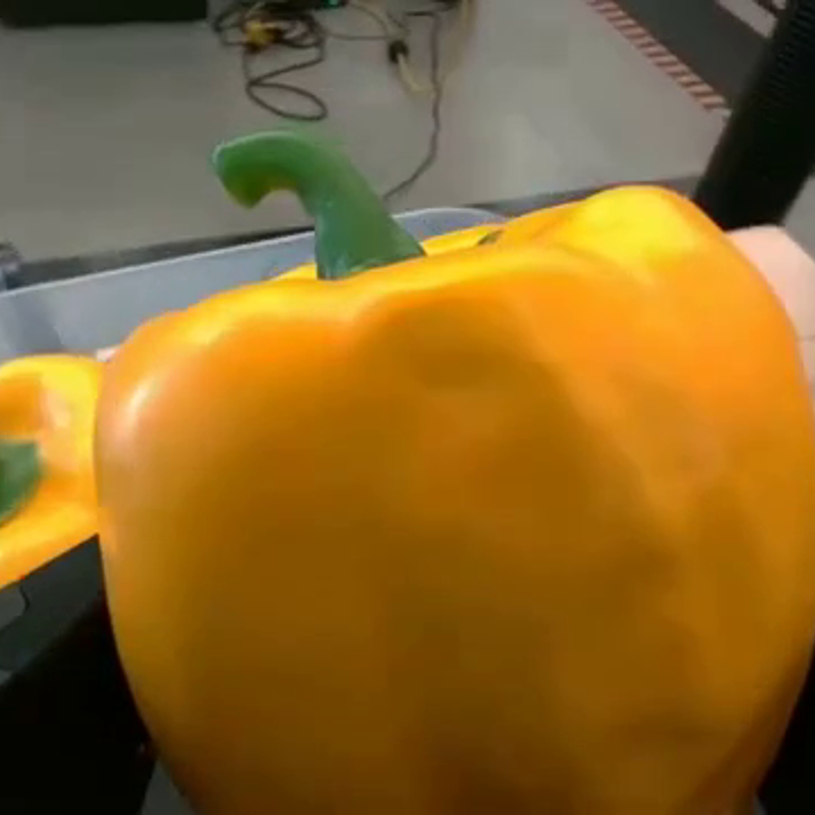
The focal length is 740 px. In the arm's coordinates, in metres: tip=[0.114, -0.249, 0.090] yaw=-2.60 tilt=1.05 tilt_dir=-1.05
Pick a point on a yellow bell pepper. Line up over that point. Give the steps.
Yellow bell pepper: pixel (453, 521)
Spot straight below the gripper: (459, 532)
Gap right in the image ≈ -0.007 m
Gap up in the image ≈ -0.024 m
Image right, in the arm's axes = (cos(yaw), sin(yaw)) = (cos(-2.60), sin(-2.60)) = (-0.857, -0.516)
Image up, in the arm's axes = (-sin(yaw), cos(yaw)) = (0.516, -0.857)
Move = gap right × image right + gap up × image up = -0.007 × (-0.857, -0.516) + (-0.024) × (0.516, -0.857) = (-0.006, 0.024) m
Goal = tip + move = (0.114, -0.249) + (-0.006, 0.024) = (0.108, -0.225) m
Length of the move = √((-0.006)² + 0.024²) = 0.025 m
Lined up before moving (within 0.02 m)? 0.025 ≥ 0.02, so no
